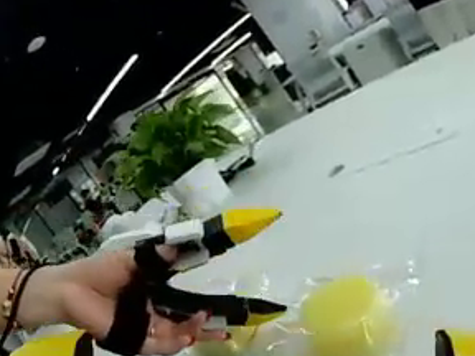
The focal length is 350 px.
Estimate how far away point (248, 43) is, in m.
5.306
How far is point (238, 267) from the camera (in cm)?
55.9
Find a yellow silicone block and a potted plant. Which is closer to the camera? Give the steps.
Yellow silicone block: pixel (347, 317), depth ≈ 25.8 cm
Potted plant: pixel (178, 140), depth ≈ 89.7 cm
Comparison: 25.8 < 89.7
Answer: yellow silicone block
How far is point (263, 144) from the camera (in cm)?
135.8
